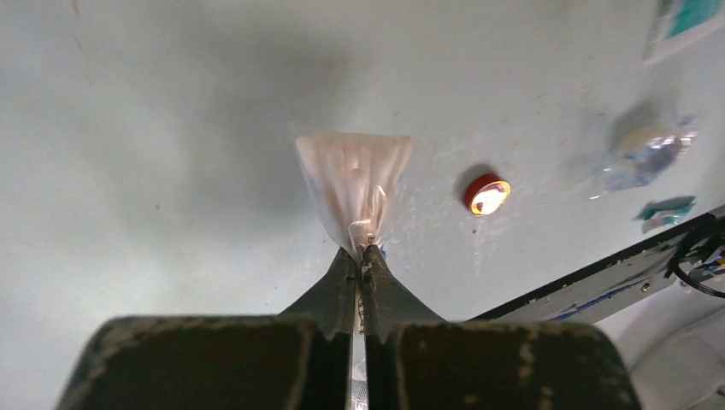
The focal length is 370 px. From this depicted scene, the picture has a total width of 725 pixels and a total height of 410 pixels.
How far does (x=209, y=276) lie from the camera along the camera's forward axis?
0.562 ft

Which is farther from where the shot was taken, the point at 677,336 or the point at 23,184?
the point at 677,336

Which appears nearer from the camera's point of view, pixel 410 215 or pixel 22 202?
pixel 22 202

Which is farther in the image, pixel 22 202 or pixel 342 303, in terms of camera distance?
pixel 22 202

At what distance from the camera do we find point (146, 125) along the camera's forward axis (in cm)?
12.1

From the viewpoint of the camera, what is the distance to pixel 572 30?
165 mm

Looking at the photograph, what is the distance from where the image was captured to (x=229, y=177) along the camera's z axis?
0.145 meters

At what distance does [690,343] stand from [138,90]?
3.228 feet

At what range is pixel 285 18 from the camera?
118 millimetres

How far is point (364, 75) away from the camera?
140 millimetres

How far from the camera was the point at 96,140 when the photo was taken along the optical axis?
0.388 feet

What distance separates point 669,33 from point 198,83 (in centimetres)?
22.6

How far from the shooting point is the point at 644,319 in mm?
522

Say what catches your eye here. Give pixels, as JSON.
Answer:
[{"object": "small clear bag", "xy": [355, 175]}]

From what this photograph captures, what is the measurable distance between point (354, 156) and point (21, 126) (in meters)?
0.100

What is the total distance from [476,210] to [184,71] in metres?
0.157

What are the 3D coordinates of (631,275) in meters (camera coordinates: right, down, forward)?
(0.284, 0.075, 0.388)

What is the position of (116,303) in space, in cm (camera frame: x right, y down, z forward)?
(-10.9, 4.3, 16.1)
